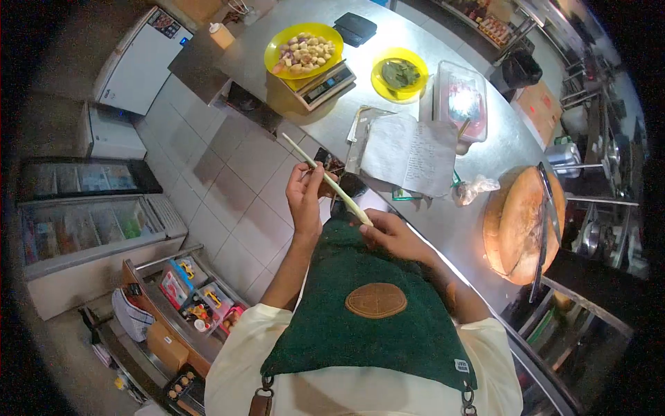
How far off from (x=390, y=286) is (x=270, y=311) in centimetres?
24.1

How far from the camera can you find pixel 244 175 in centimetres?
149.8

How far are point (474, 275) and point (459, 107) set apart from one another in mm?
552

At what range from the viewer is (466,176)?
528mm

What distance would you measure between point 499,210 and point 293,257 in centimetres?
55.6

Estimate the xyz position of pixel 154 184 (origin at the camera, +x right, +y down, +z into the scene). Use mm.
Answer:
(-1888, -267, 1668)

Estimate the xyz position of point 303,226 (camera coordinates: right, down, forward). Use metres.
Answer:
(-0.049, 0.030, 0.375)

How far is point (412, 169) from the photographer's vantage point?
54.7 cm

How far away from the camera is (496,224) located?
472mm

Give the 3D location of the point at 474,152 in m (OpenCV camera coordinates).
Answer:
(0.446, -0.177, 0.536)

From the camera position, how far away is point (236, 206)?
1.564 meters

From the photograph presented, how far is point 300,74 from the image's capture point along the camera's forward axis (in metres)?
0.466

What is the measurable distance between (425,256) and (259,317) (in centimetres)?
34.1

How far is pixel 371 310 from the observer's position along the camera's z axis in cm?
24.4

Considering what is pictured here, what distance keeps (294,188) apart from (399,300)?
26.0 cm

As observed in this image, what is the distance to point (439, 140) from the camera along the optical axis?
482mm

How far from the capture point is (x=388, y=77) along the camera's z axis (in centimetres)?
52.5
